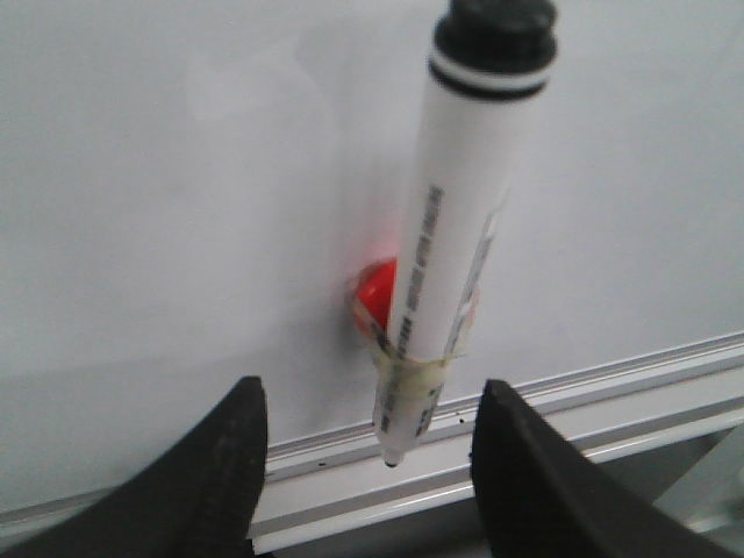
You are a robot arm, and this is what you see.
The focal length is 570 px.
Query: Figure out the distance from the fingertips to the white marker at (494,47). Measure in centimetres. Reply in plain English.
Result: From the fingertips, the distance to the white marker at (494,47) comes to 7.7 centimetres.
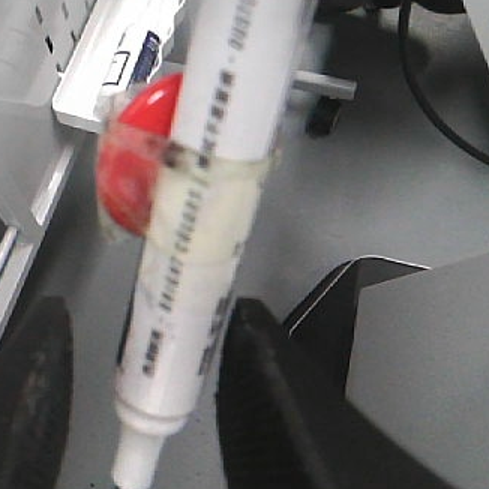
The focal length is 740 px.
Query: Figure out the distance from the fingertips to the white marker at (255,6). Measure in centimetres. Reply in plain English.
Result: From the fingertips, the distance to the white marker at (255,6) comes to 6.1 centimetres.
